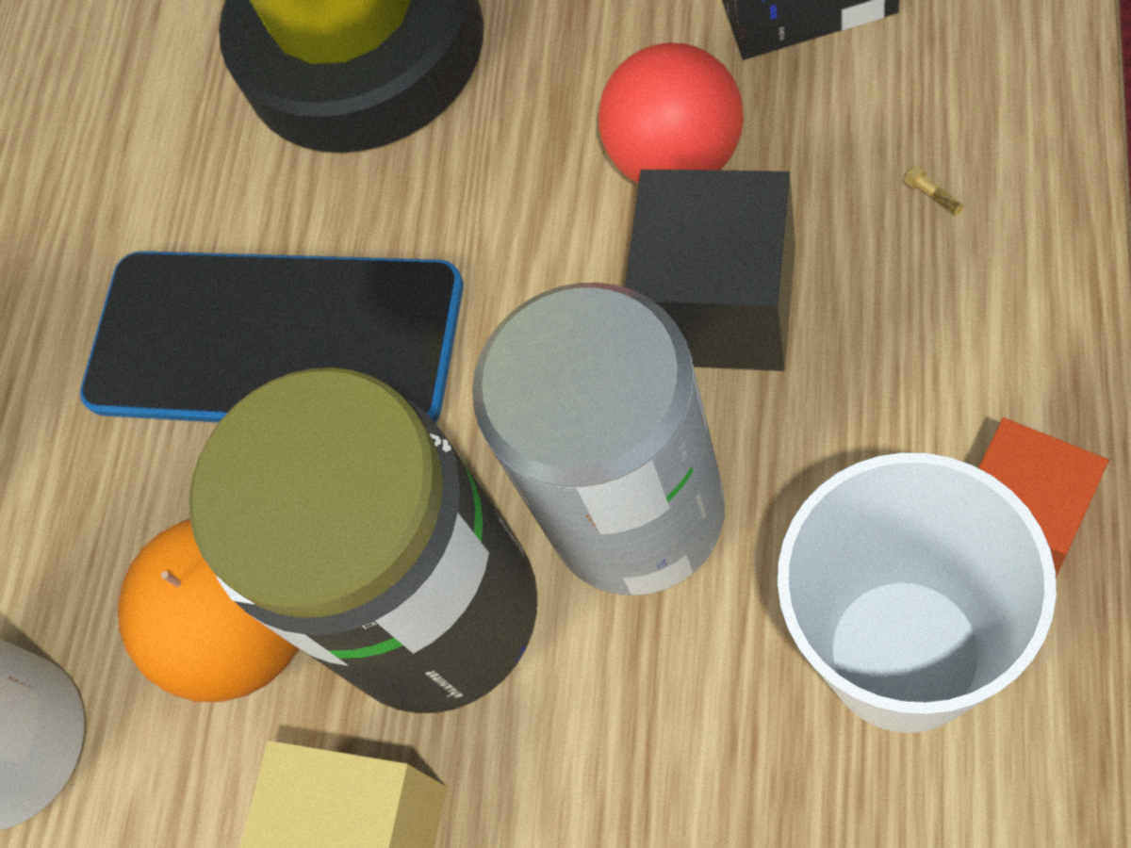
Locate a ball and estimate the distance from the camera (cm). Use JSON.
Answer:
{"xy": [670, 111], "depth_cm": 52.7}

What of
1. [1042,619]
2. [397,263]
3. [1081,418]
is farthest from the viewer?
[397,263]

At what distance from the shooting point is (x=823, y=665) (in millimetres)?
400

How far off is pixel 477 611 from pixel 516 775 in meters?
0.08

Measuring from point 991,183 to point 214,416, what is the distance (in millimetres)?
319

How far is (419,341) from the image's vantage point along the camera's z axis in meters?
0.56

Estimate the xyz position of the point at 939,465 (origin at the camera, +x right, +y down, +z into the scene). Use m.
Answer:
(0.110, 0.012, 0.416)

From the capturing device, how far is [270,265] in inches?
23.14

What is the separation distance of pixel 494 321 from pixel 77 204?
0.677 ft

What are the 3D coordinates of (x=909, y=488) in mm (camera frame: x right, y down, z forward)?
(105, 20, 432)

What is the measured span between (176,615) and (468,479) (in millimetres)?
121

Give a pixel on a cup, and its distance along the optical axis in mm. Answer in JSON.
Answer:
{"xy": [916, 588], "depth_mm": 490}

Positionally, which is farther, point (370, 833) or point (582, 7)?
point (582, 7)

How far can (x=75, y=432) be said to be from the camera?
0.58 metres

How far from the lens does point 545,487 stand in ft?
1.35

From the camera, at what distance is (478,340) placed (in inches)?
22.24

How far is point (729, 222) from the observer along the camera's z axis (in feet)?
1.65

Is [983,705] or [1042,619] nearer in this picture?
[1042,619]

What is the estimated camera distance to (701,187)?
20.08 inches
